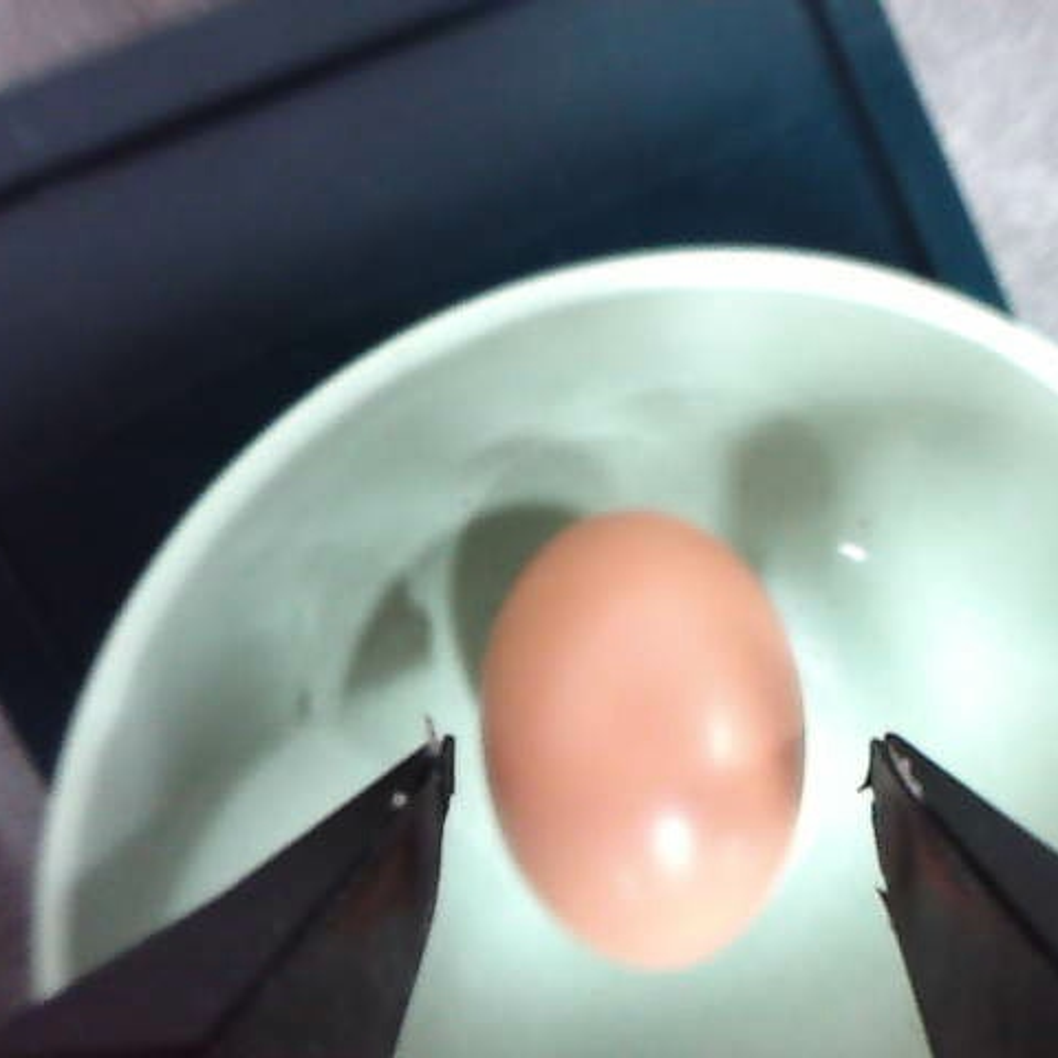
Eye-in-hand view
(1) Roughly how long would you say the egg is? I need it in mm. No need to be exact.
Solution: Around 58 mm long.
